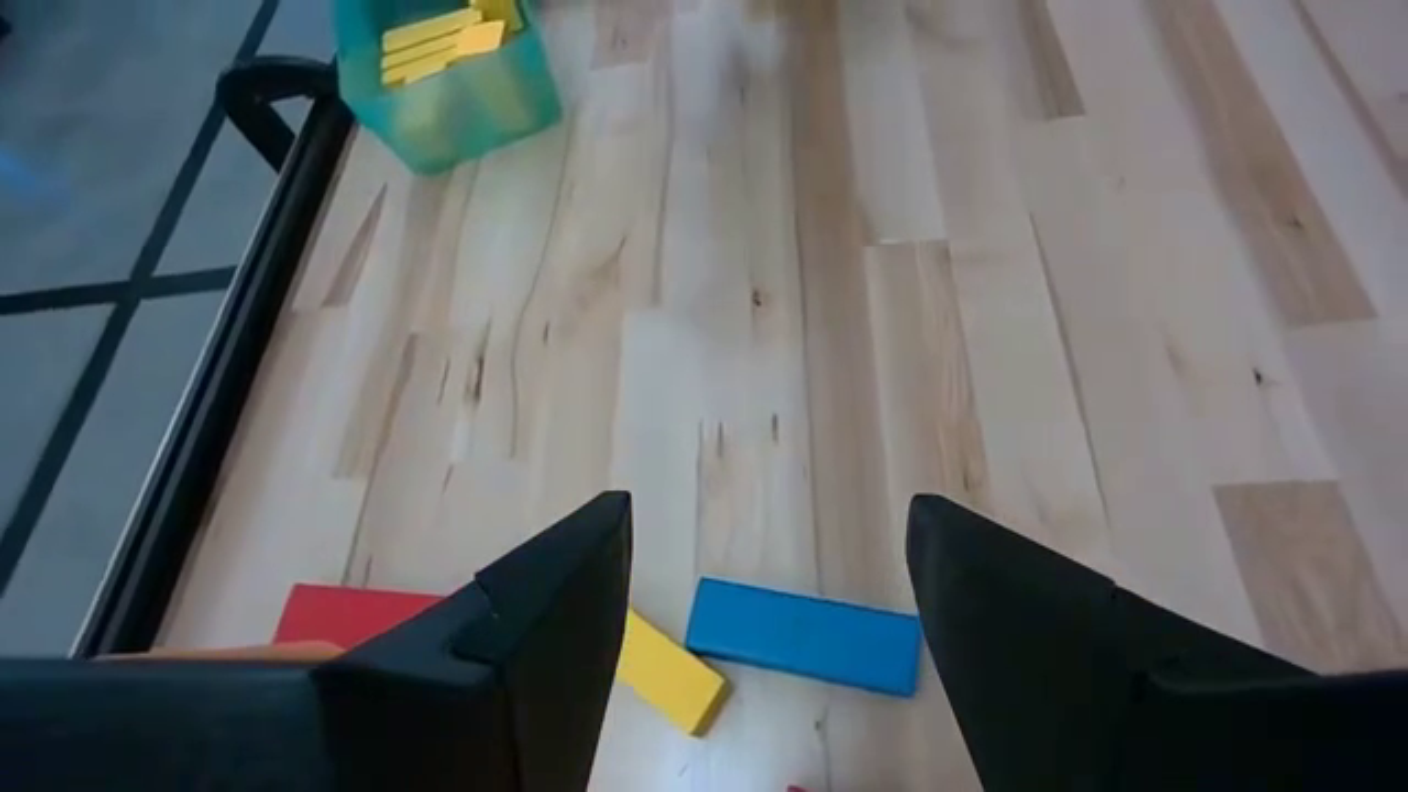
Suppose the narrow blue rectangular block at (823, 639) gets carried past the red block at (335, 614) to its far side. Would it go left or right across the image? left
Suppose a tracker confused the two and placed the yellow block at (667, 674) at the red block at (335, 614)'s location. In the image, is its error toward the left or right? left
